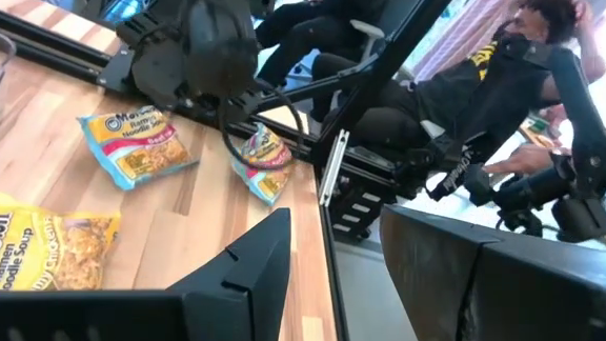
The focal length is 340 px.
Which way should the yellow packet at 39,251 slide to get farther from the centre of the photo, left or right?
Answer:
left
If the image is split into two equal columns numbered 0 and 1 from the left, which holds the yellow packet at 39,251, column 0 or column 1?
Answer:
column 0
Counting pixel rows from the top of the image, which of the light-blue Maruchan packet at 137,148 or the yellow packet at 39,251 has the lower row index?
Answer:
the light-blue Maruchan packet
